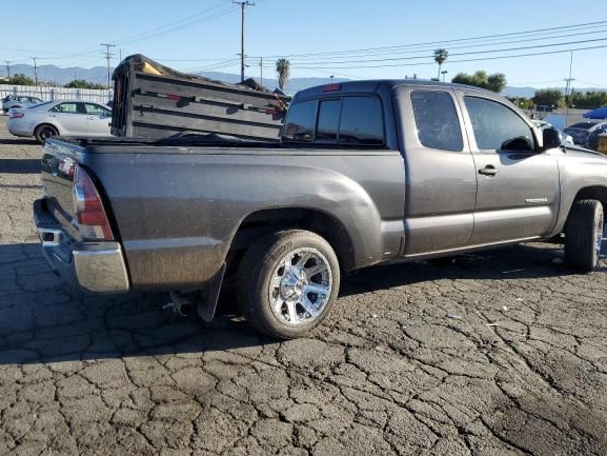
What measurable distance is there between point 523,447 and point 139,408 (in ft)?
6.72

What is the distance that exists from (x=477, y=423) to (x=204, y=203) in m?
2.01

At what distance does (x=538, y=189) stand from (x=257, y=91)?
6061 mm

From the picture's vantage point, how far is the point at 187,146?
11.9 feet

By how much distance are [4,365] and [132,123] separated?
606cm

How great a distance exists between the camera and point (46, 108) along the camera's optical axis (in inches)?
639

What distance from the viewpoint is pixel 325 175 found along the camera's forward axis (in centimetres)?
382

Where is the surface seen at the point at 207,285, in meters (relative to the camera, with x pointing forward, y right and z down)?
(3.60, -0.63, 0.38)

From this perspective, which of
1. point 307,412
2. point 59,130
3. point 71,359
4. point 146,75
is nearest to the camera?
point 307,412

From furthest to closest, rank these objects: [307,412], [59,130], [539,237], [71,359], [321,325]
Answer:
[59,130] > [539,237] > [321,325] > [71,359] > [307,412]

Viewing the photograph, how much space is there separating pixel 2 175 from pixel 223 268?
9.63 metres

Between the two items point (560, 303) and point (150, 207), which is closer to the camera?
point (150, 207)

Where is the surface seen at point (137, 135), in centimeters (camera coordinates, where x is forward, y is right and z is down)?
(891, -269, -150)

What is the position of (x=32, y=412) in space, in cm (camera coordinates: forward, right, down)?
(296, -146, 99)

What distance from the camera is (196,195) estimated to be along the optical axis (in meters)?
3.33

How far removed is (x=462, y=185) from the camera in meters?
4.58

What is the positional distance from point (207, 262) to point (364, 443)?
4.78ft

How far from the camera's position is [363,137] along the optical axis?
4.56 metres

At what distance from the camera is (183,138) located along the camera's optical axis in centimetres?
466

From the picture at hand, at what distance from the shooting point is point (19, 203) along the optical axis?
27.7 ft

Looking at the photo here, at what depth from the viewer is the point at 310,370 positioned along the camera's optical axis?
3.53 metres

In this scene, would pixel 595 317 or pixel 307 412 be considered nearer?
pixel 307 412

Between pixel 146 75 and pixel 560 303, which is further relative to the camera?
pixel 146 75
